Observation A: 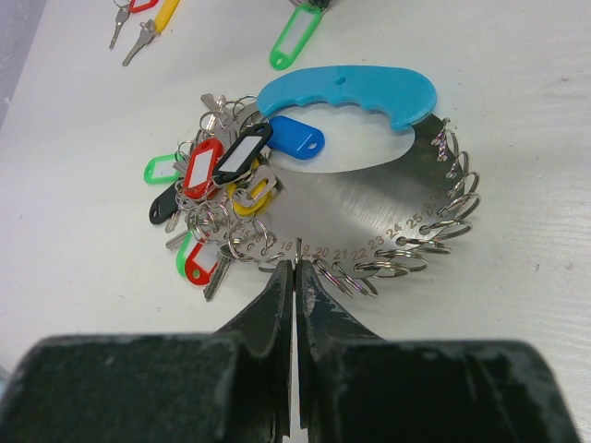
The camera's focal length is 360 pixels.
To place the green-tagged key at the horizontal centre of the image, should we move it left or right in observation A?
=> right
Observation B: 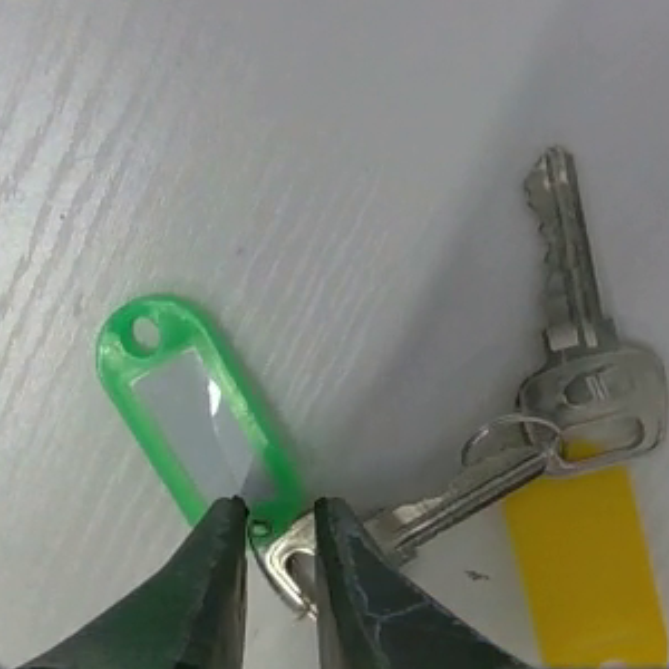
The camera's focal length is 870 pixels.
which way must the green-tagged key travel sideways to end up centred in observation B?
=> right
